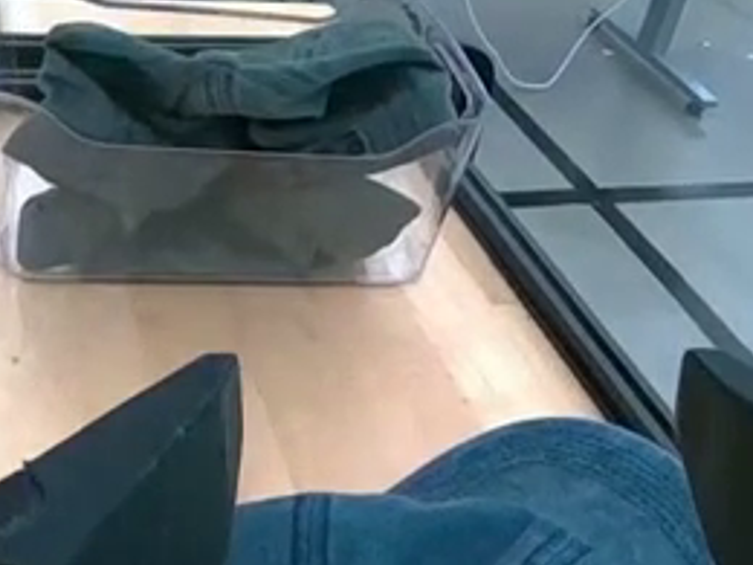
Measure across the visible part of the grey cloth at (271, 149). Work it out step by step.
True size ≈ 19.8 cm
Endpoints: (7, 152), (438, 148)
Size in pixels = sqrt((438 - 7)^2 + (152 - 148)^2) = 431 px
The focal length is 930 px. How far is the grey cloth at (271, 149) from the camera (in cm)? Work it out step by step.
Distance = focal length * true size / size in pixels = 930 * 19.8 / 431 = 42.7 cm
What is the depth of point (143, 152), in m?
0.414
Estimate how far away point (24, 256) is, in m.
0.456
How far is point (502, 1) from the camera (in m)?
3.373
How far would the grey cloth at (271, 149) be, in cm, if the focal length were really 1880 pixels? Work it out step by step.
Distance = focal length * true size / size in pixels = 1880 * 19.8 / 431 = 86.4 cm
